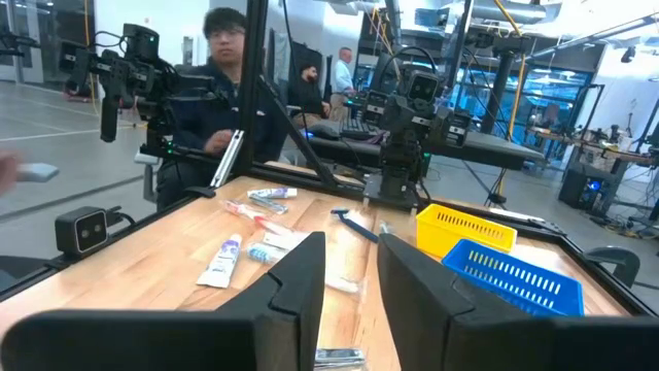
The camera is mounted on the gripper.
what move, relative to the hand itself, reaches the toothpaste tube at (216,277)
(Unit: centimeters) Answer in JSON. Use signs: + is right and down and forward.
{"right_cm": -14.1, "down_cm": 18.5, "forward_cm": 24.0}
